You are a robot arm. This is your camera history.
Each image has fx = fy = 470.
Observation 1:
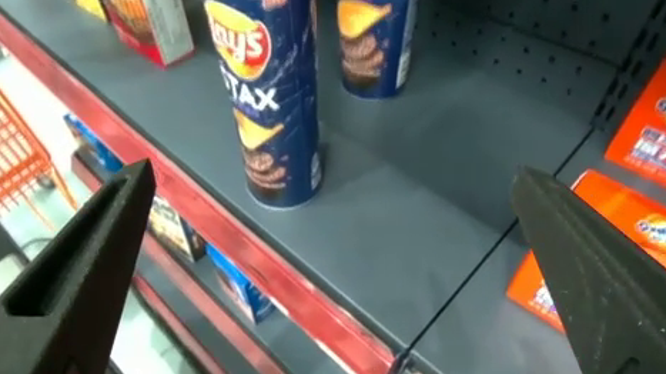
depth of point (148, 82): 49.7 cm.
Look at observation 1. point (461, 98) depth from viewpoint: 44.7 cm.
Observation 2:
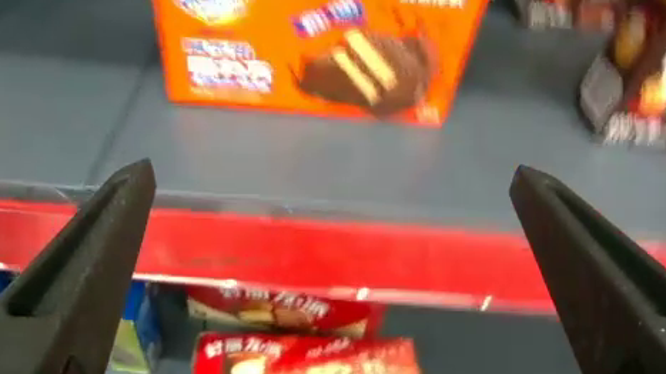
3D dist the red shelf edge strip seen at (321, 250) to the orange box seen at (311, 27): 13.0 cm.
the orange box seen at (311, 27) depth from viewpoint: 27.3 cm.
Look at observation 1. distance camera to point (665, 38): 38.9 cm.
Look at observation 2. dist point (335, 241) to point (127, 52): 21.0 cm.
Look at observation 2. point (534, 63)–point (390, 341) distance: 32.5 cm.
